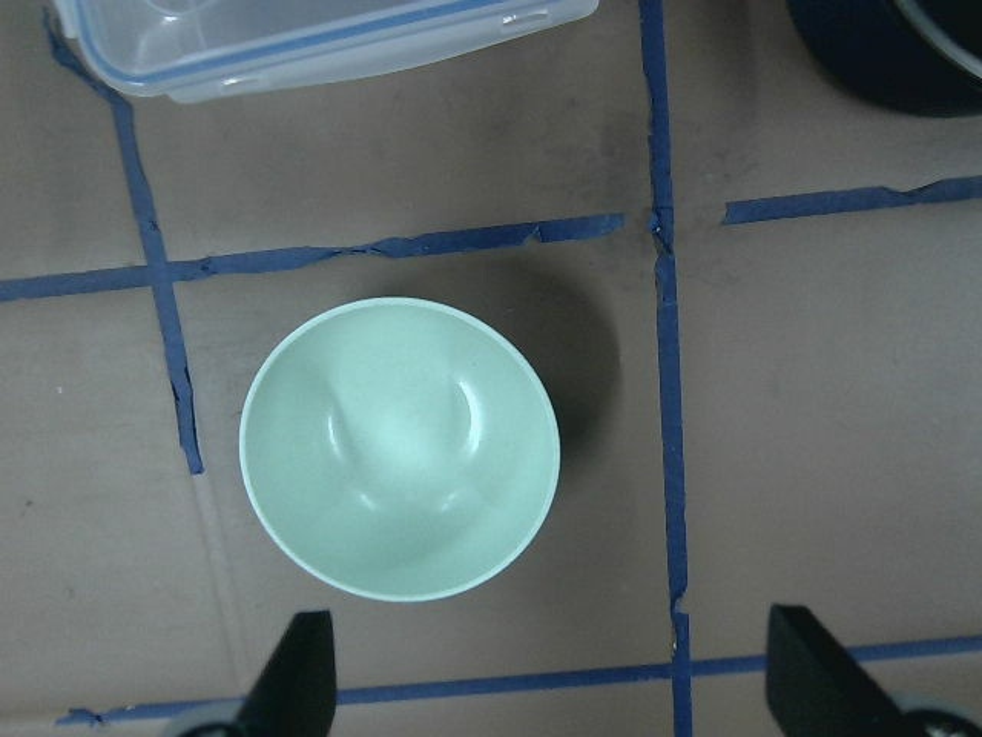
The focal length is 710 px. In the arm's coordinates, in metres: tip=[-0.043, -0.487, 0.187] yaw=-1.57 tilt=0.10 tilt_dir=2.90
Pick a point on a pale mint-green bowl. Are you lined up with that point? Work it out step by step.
Pale mint-green bowl: at (401, 433)
Where the gripper would land: (531, 435)
Gap right in the picture ~ -0.064 m
Gap up in the picture ~ -0.010 m
Picture right, in the arm's axes = (cos(yaw), sin(yaw)) = (cos(-1.57), sin(-1.57)) = (0.001, -1.000)
Picture up, in the arm's axes = (-sin(yaw), cos(yaw)) = (1.000, 0.001)
Move = gap right * picture right + gap up * picture up = -0.064 * (0.001, -1.000) + (-0.010) * (1.000, 0.001) = (-0.010, 0.064) m
New position = tip + move = (-0.043, -0.487) + (-0.010, 0.064) = (-0.053, -0.423) m
Length of the move = sqrt((-0.010)**2 + 0.064**2) = 0.065 m
Lined up (within 0.02 m)? 0.065 >= 0.02, so no
